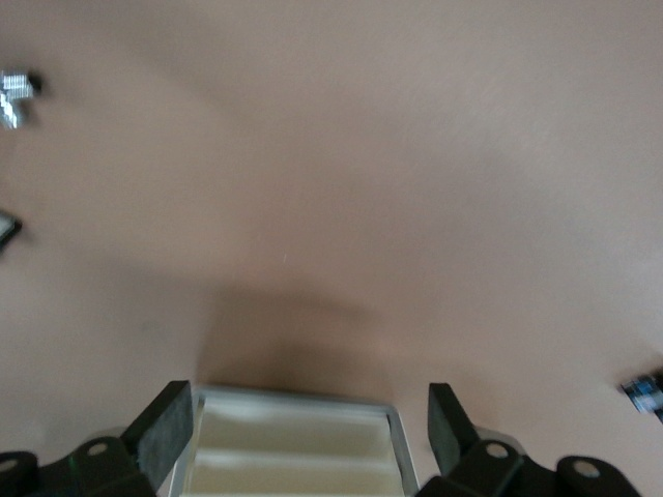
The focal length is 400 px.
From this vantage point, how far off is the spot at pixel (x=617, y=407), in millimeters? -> 618 millimeters
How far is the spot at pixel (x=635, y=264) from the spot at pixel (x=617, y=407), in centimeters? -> 29.2 centimeters
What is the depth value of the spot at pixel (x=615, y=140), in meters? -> 0.373 meters
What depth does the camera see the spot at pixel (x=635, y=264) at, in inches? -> 18.1 inches
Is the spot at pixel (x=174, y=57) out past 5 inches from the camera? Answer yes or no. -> Yes
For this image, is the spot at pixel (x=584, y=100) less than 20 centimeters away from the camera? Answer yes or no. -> No
